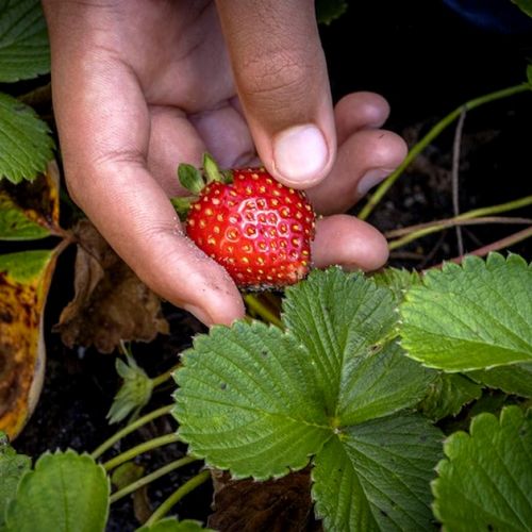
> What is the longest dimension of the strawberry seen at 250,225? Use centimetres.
4.0 centimetres
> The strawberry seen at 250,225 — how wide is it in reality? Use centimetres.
2.4 centimetres
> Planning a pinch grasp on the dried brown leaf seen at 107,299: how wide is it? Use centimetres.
3.5 centimetres
